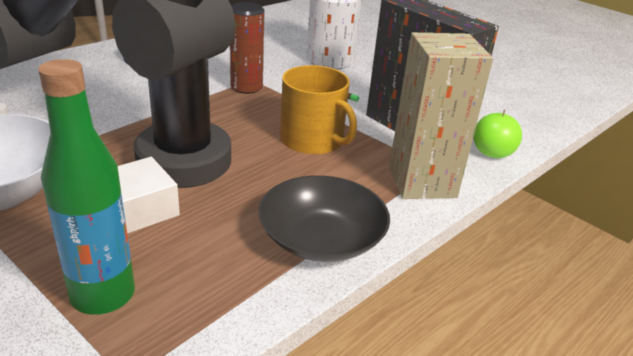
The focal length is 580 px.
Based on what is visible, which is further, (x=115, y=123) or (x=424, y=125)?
(x=115, y=123)

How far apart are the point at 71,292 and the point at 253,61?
1.598ft

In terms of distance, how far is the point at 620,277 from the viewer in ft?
5.050

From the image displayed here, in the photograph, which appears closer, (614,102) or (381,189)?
(381,189)

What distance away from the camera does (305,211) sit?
676mm

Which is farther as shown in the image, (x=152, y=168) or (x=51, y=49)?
(x=51, y=49)

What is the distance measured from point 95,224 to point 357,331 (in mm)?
938

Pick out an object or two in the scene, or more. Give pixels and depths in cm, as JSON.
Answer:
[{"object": "mug", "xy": [316, 111], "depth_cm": 75.7}, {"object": "box", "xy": [438, 114], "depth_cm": 65.7}, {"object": "bowl", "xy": [323, 217], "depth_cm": 67.2}, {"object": "bottle", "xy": [83, 196], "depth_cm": 46.2}]

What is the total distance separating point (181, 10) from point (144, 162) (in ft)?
0.585

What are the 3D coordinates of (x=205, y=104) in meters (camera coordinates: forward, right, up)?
(0.692, -0.133, 0.087)

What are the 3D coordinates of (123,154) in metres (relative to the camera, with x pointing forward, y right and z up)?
(0.761, -0.252, 0.031)

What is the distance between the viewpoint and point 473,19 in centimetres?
75.4

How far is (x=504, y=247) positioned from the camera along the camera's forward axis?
5.275ft

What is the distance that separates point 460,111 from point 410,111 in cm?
5.9

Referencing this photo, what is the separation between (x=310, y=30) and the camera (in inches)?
40.12

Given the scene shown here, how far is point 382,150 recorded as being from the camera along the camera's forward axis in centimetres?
81.5

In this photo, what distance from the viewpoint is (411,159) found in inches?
27.07

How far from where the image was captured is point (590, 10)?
1.464 meters
